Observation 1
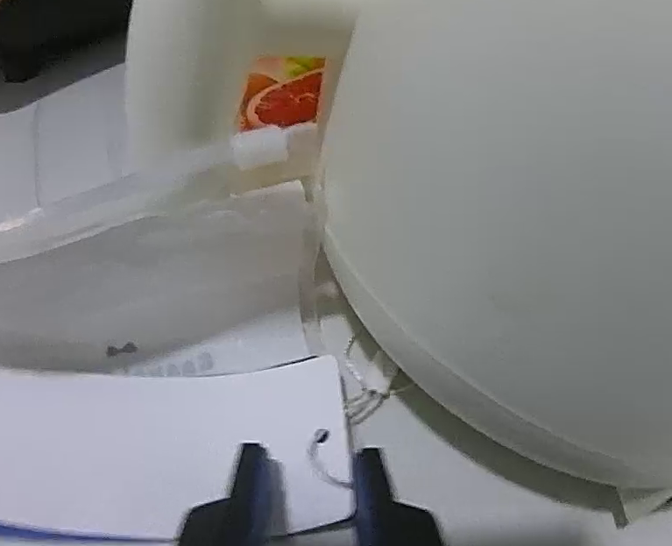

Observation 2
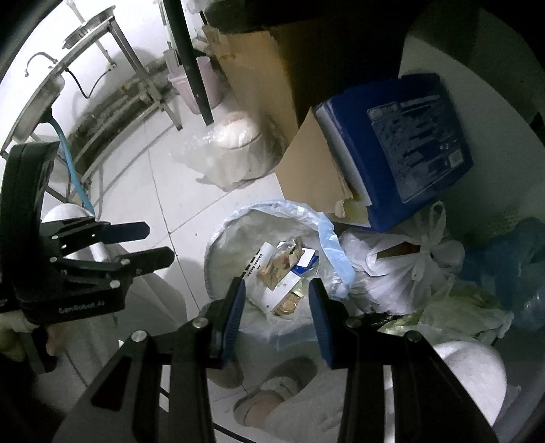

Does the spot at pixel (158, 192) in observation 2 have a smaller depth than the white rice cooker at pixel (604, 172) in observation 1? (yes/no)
no
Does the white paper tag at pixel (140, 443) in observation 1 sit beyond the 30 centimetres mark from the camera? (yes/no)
no
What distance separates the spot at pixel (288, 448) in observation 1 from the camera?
12.8 centimetres
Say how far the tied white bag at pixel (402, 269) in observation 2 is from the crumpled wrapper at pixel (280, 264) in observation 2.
24.9 centimetres
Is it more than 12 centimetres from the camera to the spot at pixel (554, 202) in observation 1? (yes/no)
no
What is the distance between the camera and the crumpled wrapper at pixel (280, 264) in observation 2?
44.4 centimetres
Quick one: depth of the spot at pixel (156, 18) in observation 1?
9.1 centimetres
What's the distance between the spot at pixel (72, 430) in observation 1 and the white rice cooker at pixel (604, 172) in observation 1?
13.0 centimetres
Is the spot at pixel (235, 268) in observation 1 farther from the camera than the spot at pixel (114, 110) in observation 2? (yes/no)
no
